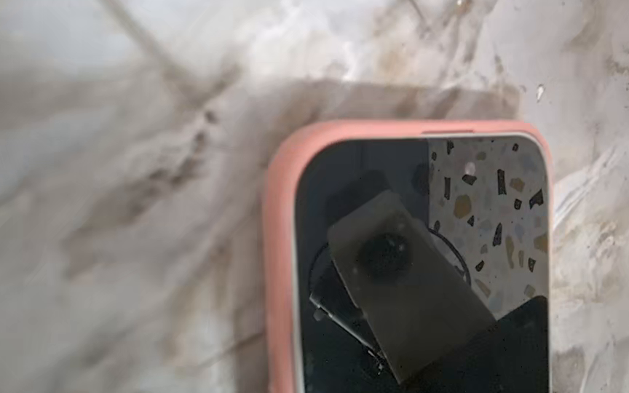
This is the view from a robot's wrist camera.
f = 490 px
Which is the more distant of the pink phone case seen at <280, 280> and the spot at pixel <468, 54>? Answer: the spot at pixel <468, 54>
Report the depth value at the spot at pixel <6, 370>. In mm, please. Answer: Around 78 mm.
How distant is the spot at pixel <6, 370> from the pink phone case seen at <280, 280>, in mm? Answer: Just about 41 mm.
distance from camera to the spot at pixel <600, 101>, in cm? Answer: It's about 14.4 cm away.
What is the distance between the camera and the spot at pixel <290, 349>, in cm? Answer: About 8.9 cm from the camera.
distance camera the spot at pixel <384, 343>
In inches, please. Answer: 3.8 in from the camera.
